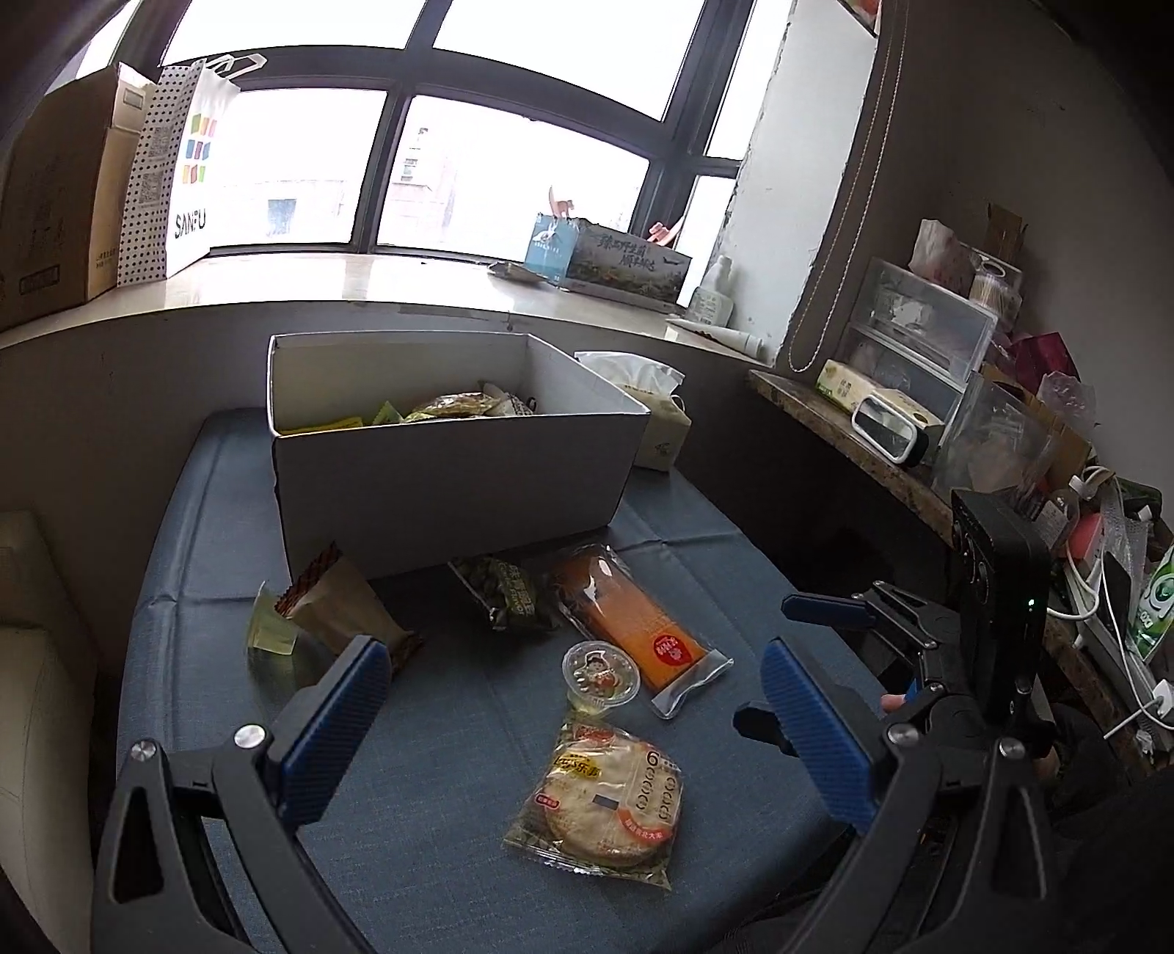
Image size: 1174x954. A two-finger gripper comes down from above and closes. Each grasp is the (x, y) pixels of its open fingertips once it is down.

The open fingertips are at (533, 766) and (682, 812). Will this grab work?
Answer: Yes

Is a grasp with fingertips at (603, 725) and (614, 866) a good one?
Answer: No

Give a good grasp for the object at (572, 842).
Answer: [[536, 760], [685, 798]]

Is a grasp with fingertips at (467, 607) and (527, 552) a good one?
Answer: No

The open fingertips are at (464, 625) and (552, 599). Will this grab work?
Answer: Yes

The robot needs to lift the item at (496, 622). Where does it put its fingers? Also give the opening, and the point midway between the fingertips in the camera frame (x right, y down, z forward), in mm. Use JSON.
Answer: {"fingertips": [[458, 619], [547, 596]], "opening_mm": 69, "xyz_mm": [-50, 68, 300]}

